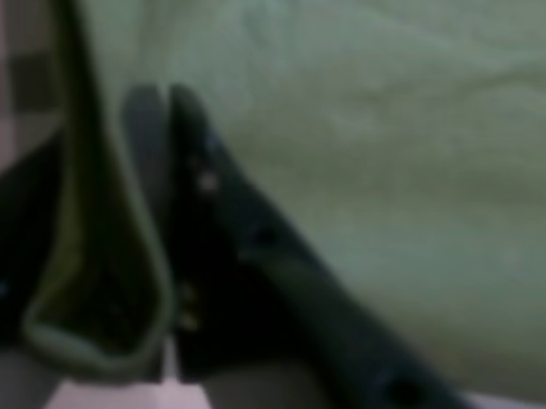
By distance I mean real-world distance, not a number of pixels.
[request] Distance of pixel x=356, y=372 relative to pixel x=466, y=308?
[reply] 12.3 cm.
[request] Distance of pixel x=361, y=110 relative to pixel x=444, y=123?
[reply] 2.5 cm.
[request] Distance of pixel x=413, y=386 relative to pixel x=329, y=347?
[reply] 0.8 cm.
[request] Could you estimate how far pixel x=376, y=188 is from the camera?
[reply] 17.4 cm.
